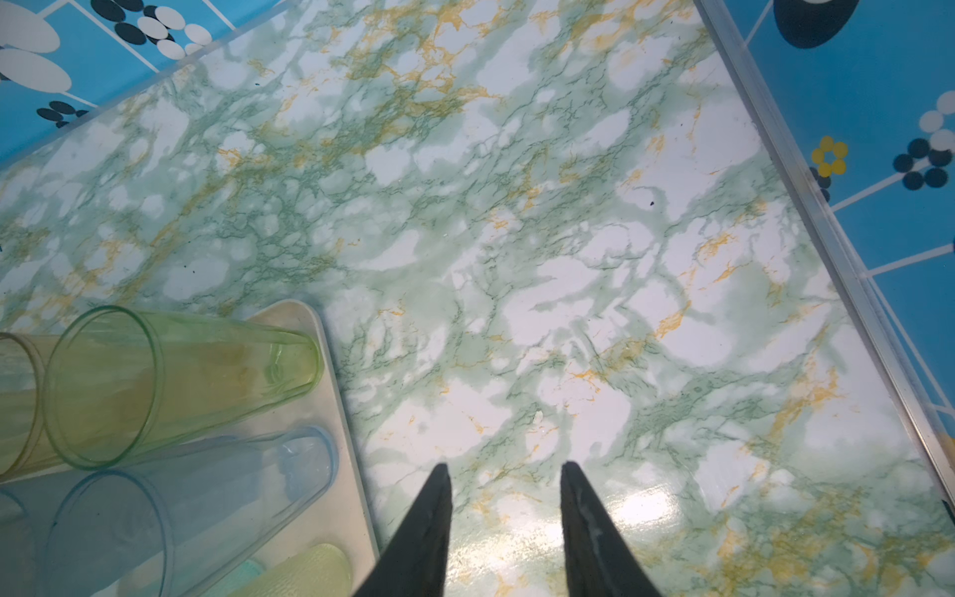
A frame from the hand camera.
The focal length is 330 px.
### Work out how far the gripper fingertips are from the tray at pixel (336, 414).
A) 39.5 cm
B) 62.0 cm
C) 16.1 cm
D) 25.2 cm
D)

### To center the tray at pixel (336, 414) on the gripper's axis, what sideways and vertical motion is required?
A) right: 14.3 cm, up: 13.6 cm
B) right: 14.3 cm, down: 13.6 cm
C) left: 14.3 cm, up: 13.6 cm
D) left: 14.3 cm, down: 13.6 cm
D)

